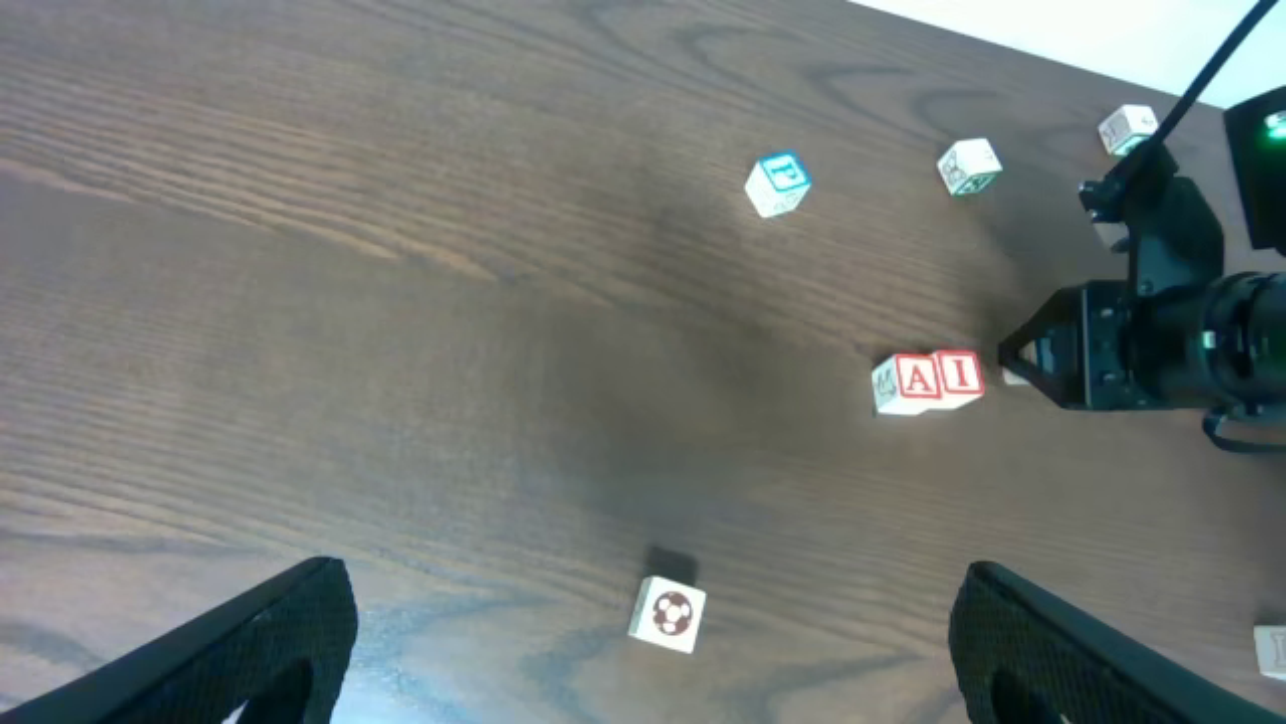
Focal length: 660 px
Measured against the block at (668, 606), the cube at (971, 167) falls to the right in the image.
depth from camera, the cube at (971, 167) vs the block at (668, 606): farther
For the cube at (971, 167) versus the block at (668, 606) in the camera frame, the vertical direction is up.
